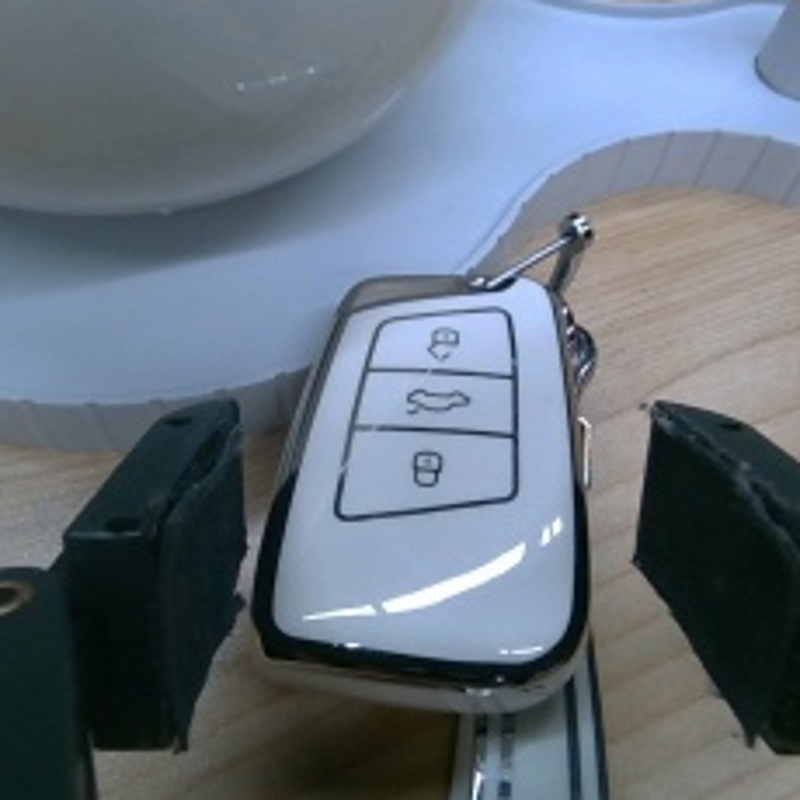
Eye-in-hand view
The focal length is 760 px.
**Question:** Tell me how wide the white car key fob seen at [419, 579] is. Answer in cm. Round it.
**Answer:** Roughly 4 cm.

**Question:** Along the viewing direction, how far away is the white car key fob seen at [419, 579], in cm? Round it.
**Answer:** The white car key fob seen at [419, 579] sits about 9 cm away.

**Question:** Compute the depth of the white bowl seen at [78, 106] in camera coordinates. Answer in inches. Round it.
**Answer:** It's 4 in away.

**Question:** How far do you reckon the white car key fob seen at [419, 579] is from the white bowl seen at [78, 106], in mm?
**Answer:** I get 69 mm.

